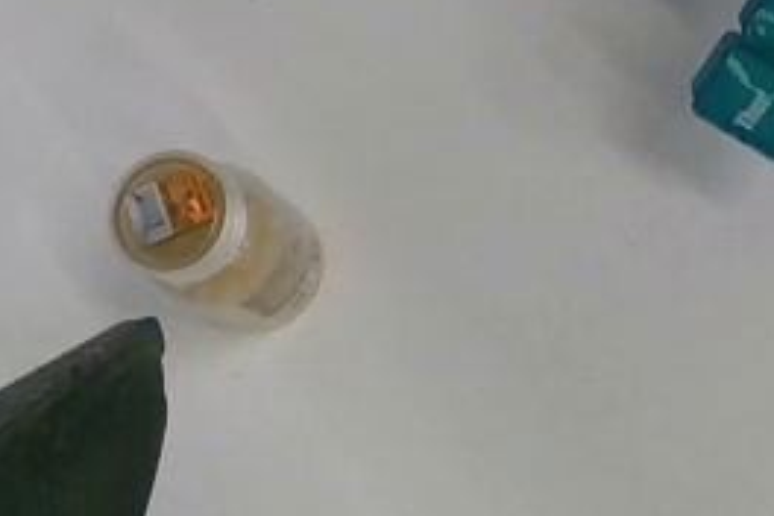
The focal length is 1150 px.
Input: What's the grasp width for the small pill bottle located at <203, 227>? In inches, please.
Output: 1.8 in
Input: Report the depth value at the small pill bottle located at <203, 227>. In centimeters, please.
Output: 34.8 cm
